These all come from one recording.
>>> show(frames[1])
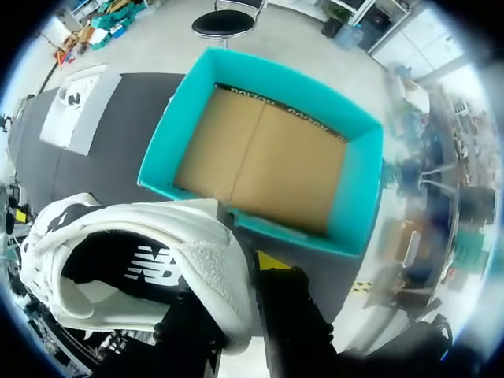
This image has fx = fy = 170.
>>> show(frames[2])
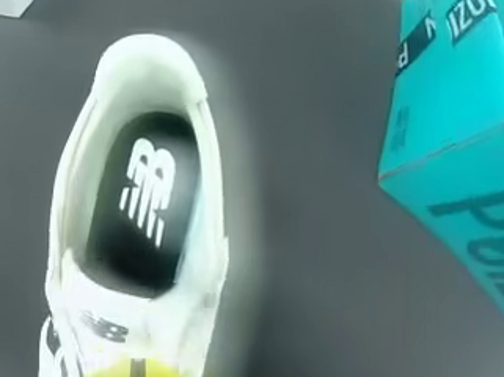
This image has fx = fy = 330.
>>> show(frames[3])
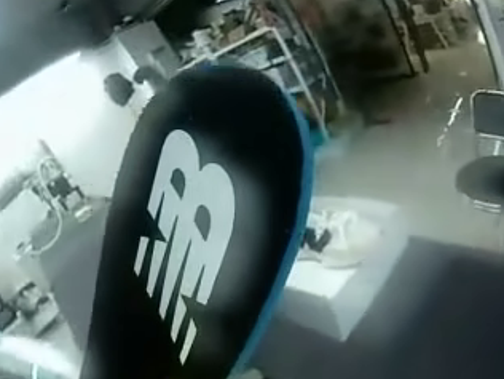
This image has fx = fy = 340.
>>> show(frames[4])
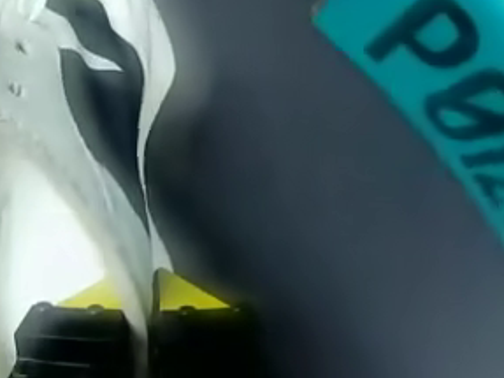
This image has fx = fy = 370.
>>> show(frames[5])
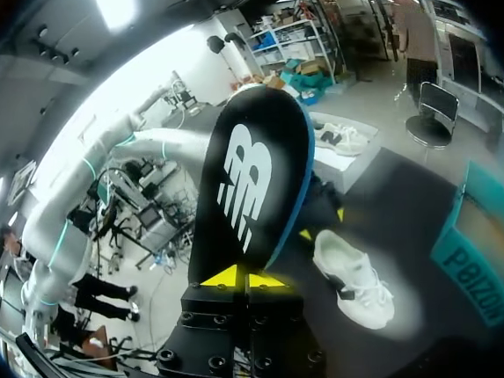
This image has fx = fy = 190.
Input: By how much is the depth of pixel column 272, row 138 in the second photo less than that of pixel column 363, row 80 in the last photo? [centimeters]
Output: 240.7 cm.
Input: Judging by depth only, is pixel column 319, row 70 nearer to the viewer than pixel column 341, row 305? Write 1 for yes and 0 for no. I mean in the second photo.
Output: 0
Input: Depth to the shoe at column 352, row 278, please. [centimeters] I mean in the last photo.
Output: 30.8 cm.
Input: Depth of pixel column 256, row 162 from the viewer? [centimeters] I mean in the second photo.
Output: 25.6 cm.
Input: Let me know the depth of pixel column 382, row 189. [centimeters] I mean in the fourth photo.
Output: 29.2 cm.
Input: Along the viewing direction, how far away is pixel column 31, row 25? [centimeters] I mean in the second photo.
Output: 23.1 cm.
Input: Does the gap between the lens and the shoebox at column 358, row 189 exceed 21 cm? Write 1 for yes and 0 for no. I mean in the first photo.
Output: 1
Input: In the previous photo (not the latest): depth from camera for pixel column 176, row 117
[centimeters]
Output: 26.5 cm.
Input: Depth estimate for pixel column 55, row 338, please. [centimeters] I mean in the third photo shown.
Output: 247.9 cm.
